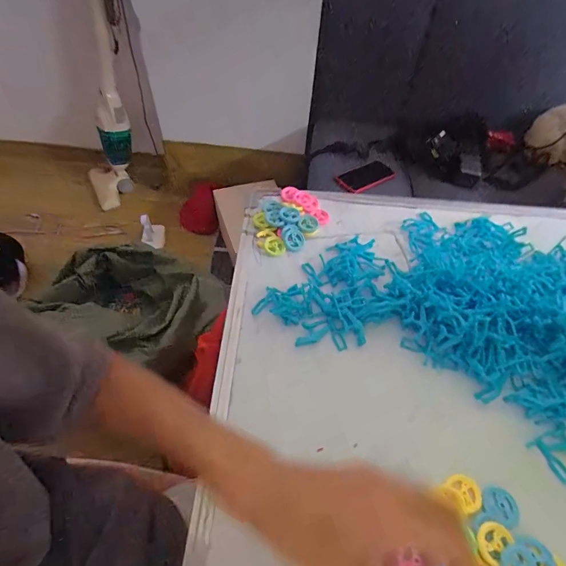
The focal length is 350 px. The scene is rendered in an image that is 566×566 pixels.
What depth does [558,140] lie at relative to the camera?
0.946 metres

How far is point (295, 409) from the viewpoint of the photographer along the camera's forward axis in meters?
0.365

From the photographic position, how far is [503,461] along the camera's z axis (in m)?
0.325

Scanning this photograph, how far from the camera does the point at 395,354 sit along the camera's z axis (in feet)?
1.237

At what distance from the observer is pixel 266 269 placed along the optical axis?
44.7 cm

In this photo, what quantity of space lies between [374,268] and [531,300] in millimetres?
175

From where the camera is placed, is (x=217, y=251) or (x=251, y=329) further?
(x=217, y=251)

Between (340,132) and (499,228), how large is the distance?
60.9 centimetres

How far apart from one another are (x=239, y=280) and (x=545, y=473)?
360mm

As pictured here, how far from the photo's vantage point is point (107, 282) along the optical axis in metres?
0.810

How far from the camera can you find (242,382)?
1.177 feet

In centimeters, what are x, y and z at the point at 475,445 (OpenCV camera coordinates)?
(18.8, 15.8, 33.6)

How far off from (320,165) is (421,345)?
774 mm

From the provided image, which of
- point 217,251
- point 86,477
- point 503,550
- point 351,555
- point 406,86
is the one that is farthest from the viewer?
point 217,251

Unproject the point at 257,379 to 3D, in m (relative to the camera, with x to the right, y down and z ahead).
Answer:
(-0.027, 0.102, 0.365)

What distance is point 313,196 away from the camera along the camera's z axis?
1.728 feet

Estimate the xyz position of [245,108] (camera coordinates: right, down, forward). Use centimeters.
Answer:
(-10.6, -49.3, 97.9)

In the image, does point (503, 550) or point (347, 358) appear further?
point (347, 358)

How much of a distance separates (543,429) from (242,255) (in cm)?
37.3

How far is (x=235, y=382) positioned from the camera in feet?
1.171

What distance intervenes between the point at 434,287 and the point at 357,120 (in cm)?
73.1

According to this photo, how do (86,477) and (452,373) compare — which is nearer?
(86,477)

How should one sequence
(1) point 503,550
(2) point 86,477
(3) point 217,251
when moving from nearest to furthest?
(1) point 503,550 → (2) point 86,477 → (3) point 217,251
